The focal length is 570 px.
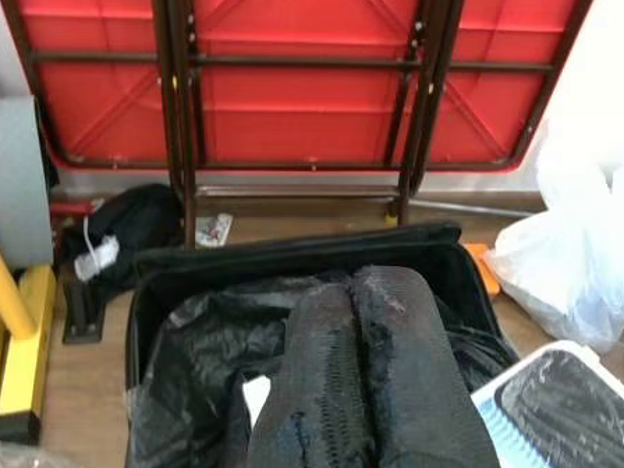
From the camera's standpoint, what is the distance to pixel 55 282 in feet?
3.55

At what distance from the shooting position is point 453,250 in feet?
2.67

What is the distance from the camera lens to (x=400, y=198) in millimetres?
1017

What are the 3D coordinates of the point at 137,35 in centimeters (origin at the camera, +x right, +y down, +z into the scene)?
(-26.4, -30.1, 84.5)

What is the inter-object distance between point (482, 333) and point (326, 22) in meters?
0.51

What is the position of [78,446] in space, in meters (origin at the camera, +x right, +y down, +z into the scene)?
(-0.364, 0.332, 0.904)

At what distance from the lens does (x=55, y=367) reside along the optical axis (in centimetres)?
99.2

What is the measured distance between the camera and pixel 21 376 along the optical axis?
3.013 ft

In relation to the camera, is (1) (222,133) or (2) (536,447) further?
(1) (222,133)

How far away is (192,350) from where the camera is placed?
766mm

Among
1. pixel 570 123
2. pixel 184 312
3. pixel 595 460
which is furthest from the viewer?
pixel 570 123

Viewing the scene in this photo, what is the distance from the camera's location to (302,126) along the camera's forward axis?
98.2cm

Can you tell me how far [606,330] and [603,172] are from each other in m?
0.34

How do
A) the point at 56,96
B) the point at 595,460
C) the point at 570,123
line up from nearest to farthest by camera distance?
1. the point at 595,460
2. the point at 56,96
3. the point at 570,123

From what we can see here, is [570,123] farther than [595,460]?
Yes

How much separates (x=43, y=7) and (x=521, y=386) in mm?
801

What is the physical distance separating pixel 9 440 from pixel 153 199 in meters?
0.47

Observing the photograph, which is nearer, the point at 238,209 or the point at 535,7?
the point at 535,7

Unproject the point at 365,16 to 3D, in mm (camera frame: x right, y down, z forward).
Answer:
(83, -332, 839)

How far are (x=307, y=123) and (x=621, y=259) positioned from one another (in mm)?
613

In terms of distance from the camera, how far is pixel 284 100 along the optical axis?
0.94m

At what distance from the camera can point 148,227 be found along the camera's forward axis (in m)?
1.10

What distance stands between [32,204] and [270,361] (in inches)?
16.68
